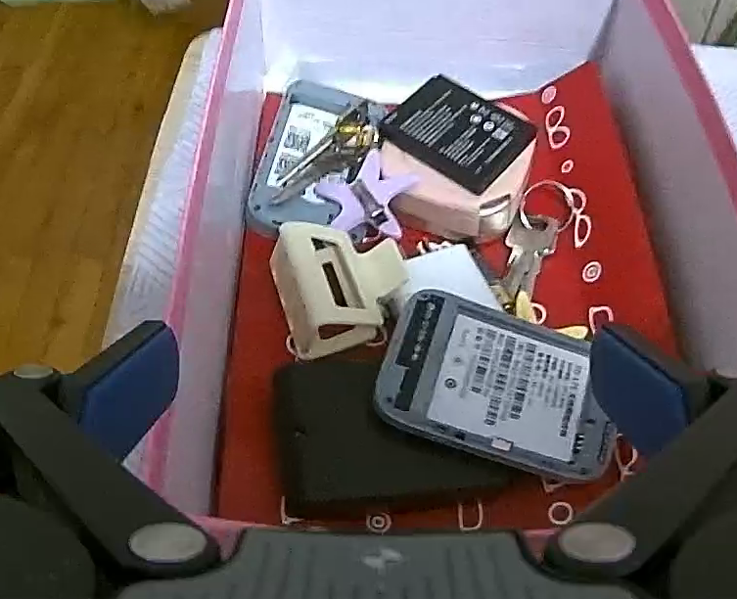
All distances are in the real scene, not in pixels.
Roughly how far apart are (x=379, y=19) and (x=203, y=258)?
0.186 metres

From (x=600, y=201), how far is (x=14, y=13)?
165.8 cm

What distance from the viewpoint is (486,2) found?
352 millimetres

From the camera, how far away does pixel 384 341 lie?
0.305 metres

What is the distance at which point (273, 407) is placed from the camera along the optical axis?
10.94 inches

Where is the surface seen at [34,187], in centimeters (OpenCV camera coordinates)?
(-62.8, -19.1, 125.6)

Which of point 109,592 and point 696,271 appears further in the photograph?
point 696,271

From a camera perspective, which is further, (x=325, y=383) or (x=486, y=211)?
(x=486, y=211)

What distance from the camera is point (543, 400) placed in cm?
27.4

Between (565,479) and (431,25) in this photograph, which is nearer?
(565,479)

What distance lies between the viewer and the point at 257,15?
341 mm

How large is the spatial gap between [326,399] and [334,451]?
0.86 inches

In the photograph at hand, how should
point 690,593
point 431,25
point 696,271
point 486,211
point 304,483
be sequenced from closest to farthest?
point 690,593 < point 304,483 < point 696,271 < point 486,211 < point 431,25

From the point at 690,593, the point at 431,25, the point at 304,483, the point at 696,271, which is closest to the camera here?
the point at 690,593

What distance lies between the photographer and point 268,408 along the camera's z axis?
0.926 feet

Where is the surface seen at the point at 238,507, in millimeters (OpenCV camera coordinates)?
(-47, 77, 257)

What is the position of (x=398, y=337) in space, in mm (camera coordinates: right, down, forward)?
(11, 14, 277)

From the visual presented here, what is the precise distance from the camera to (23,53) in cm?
144.3

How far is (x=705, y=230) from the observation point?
0.273 metres

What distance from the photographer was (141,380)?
0.391ft

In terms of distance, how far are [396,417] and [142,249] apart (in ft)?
0.505

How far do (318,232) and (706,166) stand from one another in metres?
0.164

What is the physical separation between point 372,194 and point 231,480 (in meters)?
0.142
